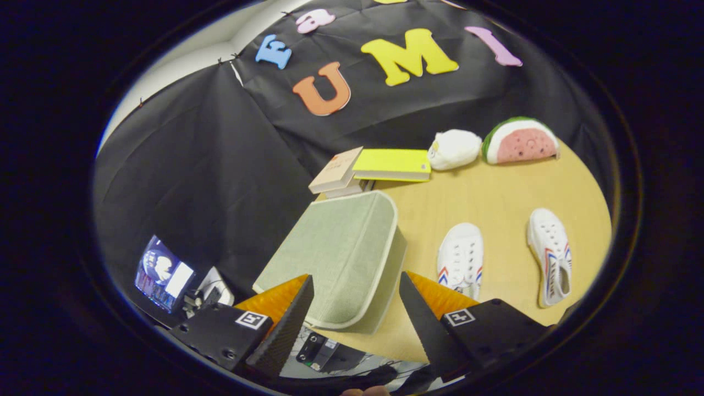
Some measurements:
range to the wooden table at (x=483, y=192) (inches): 16
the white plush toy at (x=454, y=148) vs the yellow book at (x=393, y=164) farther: yellow book
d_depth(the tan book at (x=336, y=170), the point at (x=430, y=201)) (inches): 6
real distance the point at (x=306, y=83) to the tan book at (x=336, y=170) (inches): 25
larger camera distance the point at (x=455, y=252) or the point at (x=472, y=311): point at (x=455, y=252)
